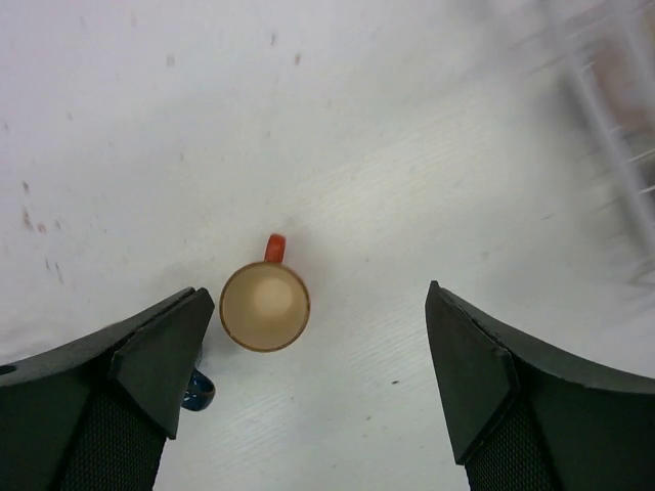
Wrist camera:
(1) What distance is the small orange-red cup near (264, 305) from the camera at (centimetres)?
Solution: 29.2 centimetres.
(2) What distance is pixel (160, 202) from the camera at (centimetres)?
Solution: 33.7 centimetres.
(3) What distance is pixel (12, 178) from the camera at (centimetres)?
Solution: 33.7 centimetres.
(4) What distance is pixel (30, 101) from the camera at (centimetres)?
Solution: 33.6 centimetres.
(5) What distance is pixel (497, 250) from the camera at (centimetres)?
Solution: 33.8 centimetres.
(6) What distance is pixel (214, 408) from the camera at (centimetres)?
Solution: 33.8 centimetres.
